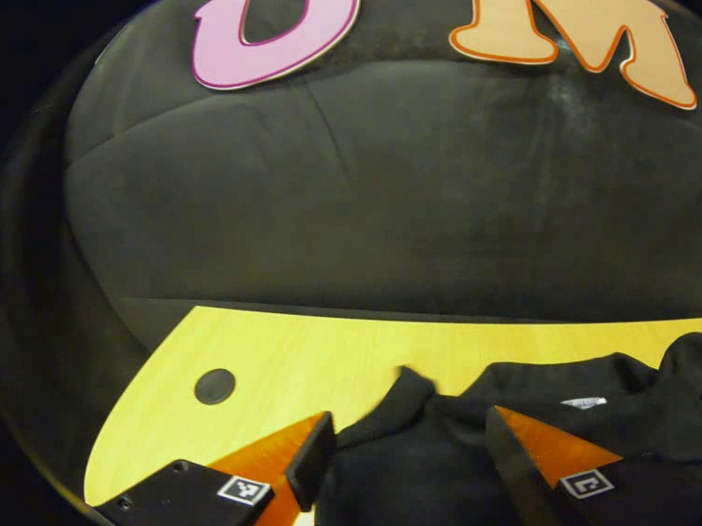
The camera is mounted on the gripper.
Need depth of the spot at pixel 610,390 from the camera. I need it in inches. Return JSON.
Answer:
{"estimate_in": 6.4}
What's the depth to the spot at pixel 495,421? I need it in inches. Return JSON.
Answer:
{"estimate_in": 4.3}
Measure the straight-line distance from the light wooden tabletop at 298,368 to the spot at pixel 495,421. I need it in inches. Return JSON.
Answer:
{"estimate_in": 8.1}
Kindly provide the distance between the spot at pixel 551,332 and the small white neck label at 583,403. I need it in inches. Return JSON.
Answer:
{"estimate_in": 5.0}
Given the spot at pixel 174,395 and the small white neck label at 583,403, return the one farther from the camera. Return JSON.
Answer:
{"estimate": "spot at pixel 174,395"}
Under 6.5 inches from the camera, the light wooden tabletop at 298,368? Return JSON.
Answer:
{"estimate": false}
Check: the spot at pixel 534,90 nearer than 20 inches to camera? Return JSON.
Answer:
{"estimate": true}
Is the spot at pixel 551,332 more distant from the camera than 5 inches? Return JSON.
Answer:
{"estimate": true}
